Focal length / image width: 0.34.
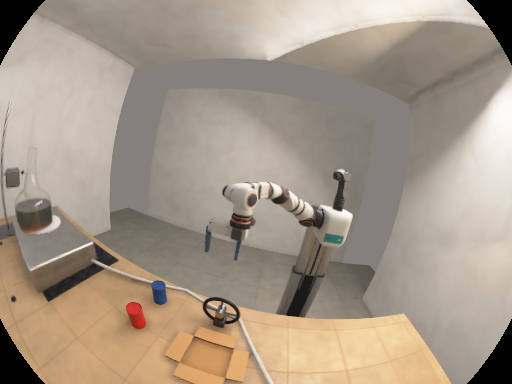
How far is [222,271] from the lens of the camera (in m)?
2.27

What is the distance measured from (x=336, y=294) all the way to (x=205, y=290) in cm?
183.4

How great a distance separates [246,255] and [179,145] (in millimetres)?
2536

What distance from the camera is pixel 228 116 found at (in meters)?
3.04

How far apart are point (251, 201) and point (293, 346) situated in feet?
2.09

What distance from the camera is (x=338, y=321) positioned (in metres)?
0.65

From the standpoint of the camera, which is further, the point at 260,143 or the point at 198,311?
the point at 260,143

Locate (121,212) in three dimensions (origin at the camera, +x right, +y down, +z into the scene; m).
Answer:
(-3.190, 0.486, 3.193)

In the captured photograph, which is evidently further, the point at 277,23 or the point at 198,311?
the point at 277,23

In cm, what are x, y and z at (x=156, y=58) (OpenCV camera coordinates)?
(-153.2, -205.5, 176.5)

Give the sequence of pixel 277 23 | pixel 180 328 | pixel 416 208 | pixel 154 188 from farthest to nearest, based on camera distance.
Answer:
pixel 154 188 > pixel 416 208 > pixel 277 23 > pixel 180 328

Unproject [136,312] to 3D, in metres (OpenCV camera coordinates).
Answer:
(-0.437, 0.440, 0.410)

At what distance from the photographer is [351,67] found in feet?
4.77

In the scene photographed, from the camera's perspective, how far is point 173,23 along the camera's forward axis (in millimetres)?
1063

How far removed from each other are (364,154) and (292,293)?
286.6cm

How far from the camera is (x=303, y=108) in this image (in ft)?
9.33

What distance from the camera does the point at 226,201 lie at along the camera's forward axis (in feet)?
10.58

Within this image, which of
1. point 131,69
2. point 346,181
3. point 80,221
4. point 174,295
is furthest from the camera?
point 131,69

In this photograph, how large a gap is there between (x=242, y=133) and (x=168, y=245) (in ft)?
7.83

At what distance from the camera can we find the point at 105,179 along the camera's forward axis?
210.6 centimetres

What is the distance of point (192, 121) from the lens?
3135 mm

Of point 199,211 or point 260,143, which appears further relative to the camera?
point 199,211

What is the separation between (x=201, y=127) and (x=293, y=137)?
1.79m
